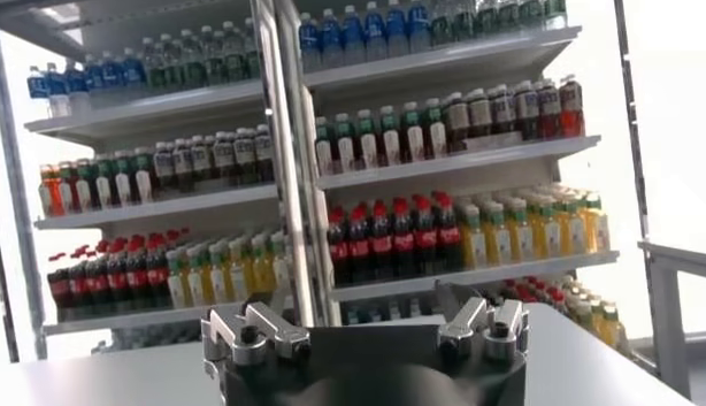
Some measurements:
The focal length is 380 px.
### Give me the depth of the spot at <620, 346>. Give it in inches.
43.8 in

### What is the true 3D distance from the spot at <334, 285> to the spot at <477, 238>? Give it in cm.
46.9 cm

